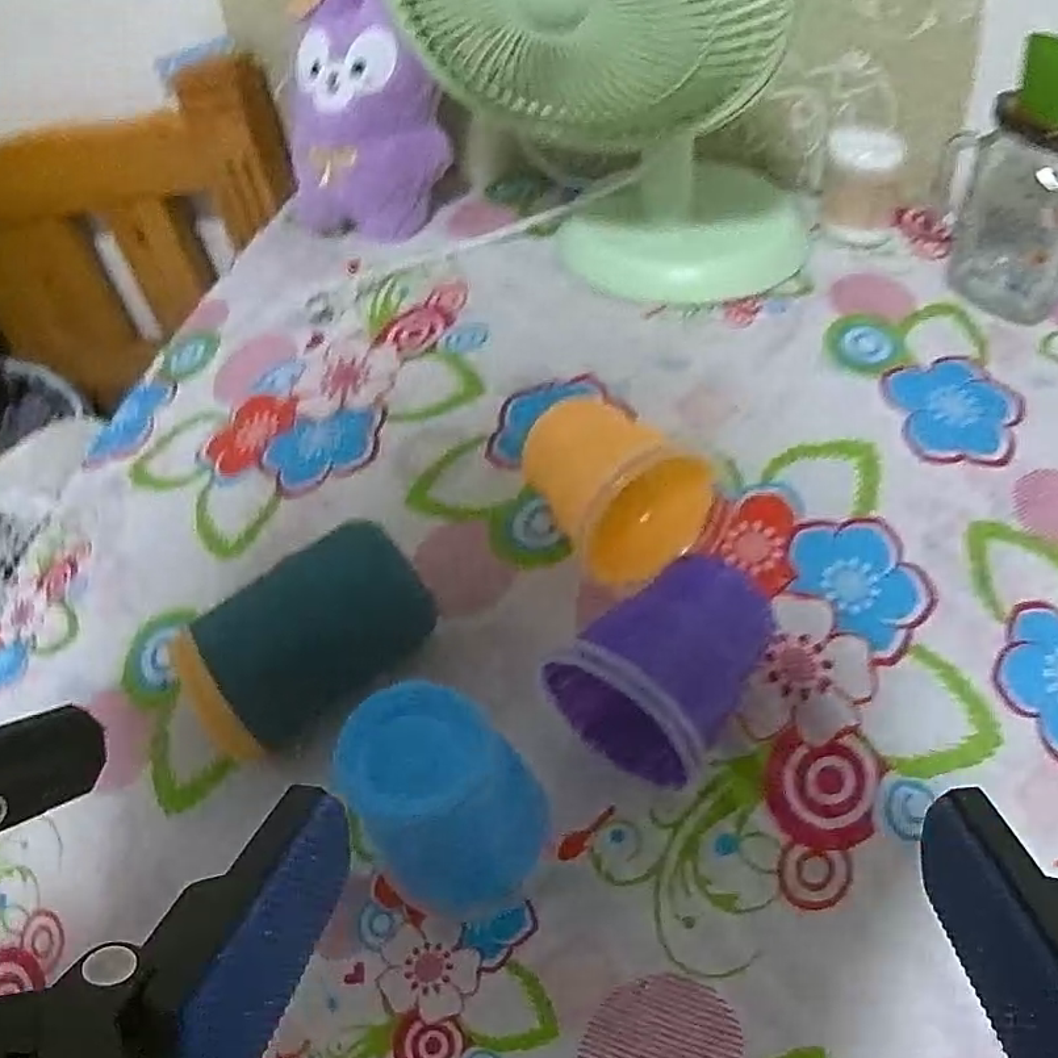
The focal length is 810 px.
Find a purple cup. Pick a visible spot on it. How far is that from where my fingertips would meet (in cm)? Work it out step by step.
Where the fingertips would meet: at (640, 801), depth ≈ 12.9 cm
Purple cup: at (661, 667), depth ≈ 27.4 cm
Forward = object depth - fingertip depth = 27.4 - 12.9 = 14.5 cm
Right of the fingertips ≈ 0.8 cm
Down from the fingertips ≈ -0.6 cm
Distance = √(forward² + right² + down²) = √(14.5² + 0.8² + (-0.6)²) = 14.5 cm
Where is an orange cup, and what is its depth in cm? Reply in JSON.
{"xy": [619, 492], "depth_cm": 34.7}
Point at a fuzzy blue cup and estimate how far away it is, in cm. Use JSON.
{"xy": [442, 814], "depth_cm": 23.6}
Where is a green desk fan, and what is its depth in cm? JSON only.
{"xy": [599, 9], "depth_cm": 30.3}
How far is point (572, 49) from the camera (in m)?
0.326
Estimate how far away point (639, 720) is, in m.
0.317
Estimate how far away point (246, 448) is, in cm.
44.1
